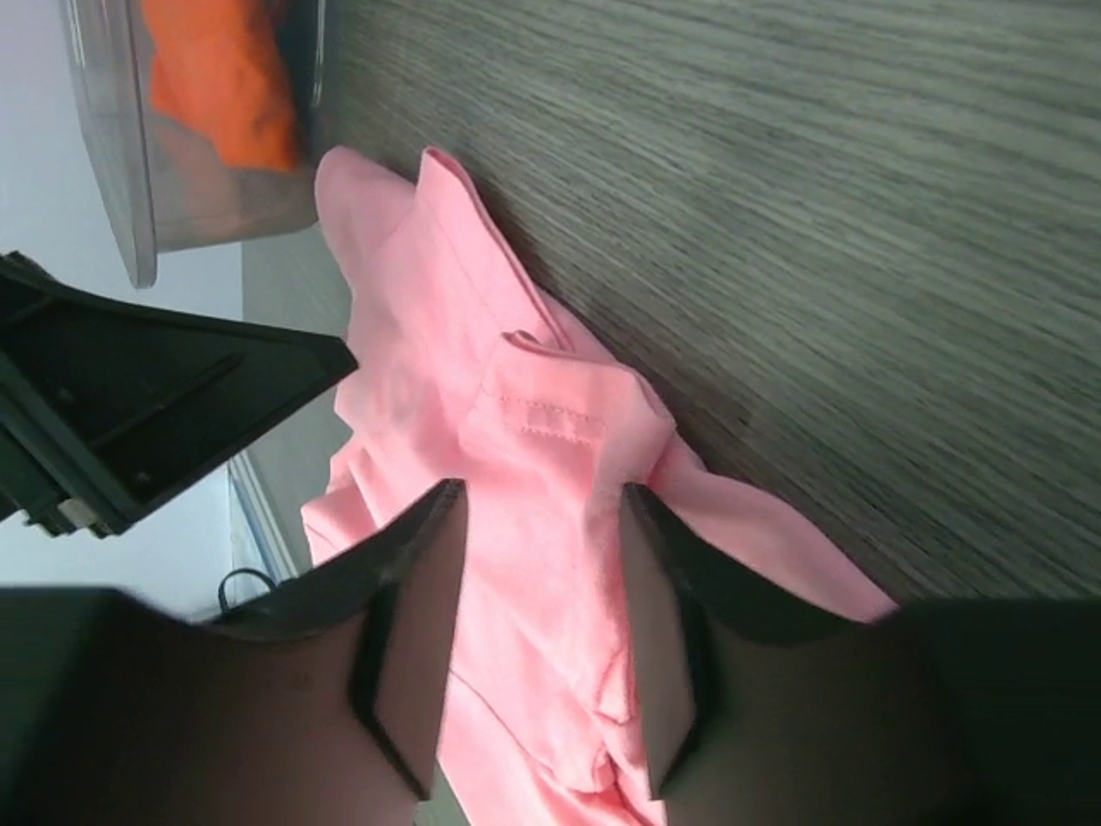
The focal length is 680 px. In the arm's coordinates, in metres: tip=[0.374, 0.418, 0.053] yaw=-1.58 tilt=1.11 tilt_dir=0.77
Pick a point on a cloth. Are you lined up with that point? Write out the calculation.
Cloth: pixel (484, 386)
Where the gripper would land, going straight down: (596, 482)
Offset right in the image ~ -0.033 m
Offset up in the image ~ 0.020 m
Image right, in the arm's axes = (cos(yaw), sin(yaw)) = (cos(-1.58), sin(-1.58)) = (-0.009, -1.000)
Image up, in the arm's axes = (-sin(yaw), cos(yaw)) = (1.000, -0.009)
Move = offset right * image right + offset up * image up = -0.033 * (-0.009, -1.000) + 0.020 * (1.000, -0.009) = (0.020, 0.033) m
Target = tip + move = (0.374, 0.418) + (0.020, 0.033) = (0.394, 0.451) m
Distance to move = sqrt(0.020**2 + 0.033**2) = 0.039 m
Lined up (within 0.02 m)? 0.039 >= 0.02, so no
